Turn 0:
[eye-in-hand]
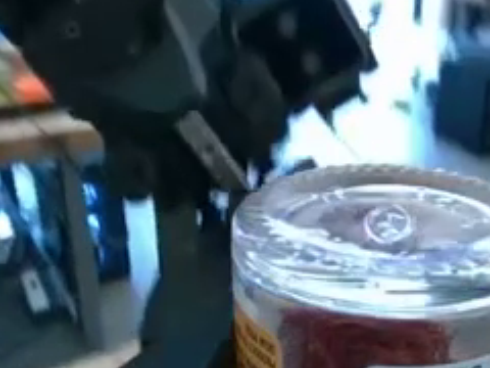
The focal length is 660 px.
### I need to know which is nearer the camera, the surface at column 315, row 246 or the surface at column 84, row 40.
The surface at column 315, row 246.

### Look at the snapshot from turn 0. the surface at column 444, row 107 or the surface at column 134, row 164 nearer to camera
The surface at column 134, row 164.

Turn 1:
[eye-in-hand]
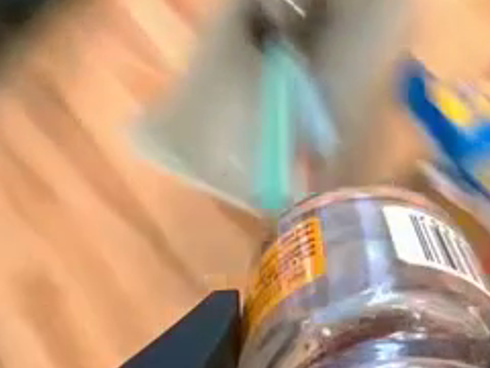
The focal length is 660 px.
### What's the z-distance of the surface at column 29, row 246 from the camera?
Approximately 54.6 centimetres.

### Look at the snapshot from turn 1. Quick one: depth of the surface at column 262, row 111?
Approximately 47.8 centimetres.

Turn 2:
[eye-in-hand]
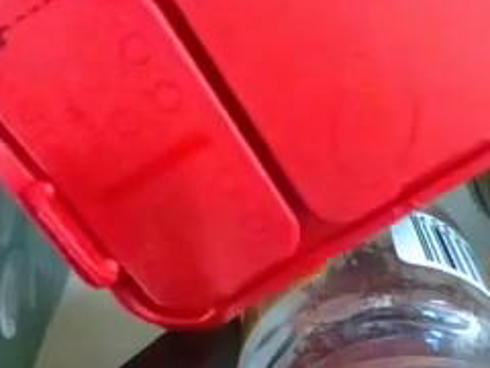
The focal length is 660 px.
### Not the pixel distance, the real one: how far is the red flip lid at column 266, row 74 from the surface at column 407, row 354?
Approximately 3.4 centimetres.

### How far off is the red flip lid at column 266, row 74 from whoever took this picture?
Approximately 6.8 centimetres.

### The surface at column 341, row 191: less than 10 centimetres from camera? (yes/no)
Yes.

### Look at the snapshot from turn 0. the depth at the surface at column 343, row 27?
Approximately 26.3 centimetres.

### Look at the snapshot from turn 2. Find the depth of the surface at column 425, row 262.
Approximately 8.9 centimetres.

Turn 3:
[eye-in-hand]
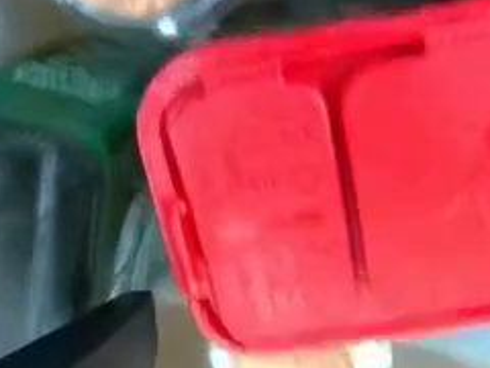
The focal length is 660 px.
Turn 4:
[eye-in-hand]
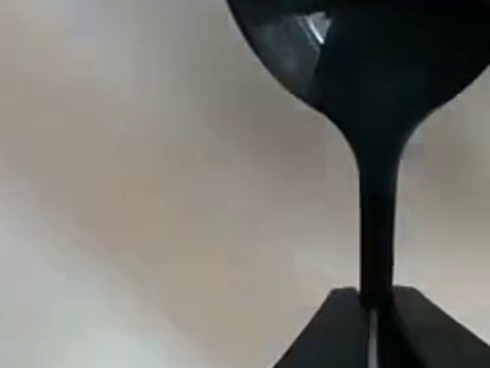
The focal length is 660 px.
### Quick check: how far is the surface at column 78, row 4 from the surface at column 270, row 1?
Approximately 4.1 centimetres.

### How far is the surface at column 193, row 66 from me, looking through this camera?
Approximately 12.1 centimetres.

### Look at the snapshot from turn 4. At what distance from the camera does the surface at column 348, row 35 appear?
Approximately 9.8 centimetres.

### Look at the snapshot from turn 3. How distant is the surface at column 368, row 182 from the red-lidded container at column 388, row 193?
Approximately 0.3 centimetres.

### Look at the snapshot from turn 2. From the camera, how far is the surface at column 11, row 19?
Approximately 6.7 centimetres.

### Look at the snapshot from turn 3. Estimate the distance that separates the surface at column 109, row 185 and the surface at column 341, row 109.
Approximately 3.7 centimetres.

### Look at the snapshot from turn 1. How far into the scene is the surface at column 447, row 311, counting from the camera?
Approximately 7.7 centimetres.

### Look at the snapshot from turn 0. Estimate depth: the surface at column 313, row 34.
Approximately 26.4 centimetres.

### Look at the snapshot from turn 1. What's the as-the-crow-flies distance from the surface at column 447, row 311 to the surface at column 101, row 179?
Approximately 47.7 centimetres.

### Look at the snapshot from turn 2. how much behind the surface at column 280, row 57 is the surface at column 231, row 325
Approximately 2.2 centimetres.

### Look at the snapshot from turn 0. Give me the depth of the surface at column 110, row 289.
Approximately 216.1 centimetres.

